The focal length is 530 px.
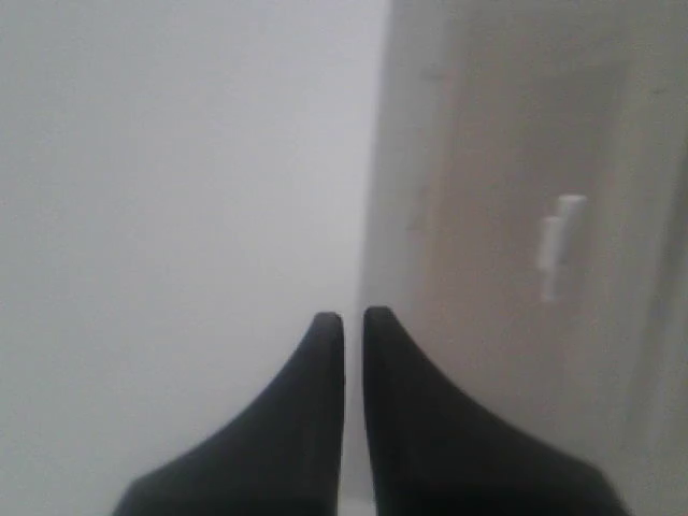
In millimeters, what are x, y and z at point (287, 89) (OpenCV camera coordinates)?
(-15, -40, 146)

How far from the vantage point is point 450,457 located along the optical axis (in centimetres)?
6.2

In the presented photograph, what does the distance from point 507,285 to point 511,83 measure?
6.1cm

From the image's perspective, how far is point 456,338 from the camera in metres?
0.169

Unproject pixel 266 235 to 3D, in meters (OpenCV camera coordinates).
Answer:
(-0.023, 0.001, 0.161)

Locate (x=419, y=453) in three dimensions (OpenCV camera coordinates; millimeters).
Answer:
(9, 26, 63)

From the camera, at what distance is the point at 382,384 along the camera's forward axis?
0.089 meters

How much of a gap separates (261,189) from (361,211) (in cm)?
3.0

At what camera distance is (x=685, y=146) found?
0.511 feet

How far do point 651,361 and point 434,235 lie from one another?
83 mm

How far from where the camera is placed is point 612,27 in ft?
0.482

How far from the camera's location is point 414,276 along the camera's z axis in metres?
0.162

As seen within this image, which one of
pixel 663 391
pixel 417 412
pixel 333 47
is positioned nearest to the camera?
pixel 417 412

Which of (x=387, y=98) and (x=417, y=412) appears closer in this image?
(x=417, y=412)

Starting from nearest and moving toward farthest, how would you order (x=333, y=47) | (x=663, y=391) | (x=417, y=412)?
(x=417, y=412) → (x=333, y=47) → (x=663, y=391)

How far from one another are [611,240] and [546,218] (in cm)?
2.2

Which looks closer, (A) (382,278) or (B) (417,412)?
(B) (417,412)

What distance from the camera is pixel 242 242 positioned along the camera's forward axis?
0.535ft

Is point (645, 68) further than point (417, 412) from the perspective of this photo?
Yes

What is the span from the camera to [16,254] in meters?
0.181

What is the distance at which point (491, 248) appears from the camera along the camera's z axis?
0.162m

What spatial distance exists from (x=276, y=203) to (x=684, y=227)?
0.399 feet

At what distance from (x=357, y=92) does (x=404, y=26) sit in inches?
0.83
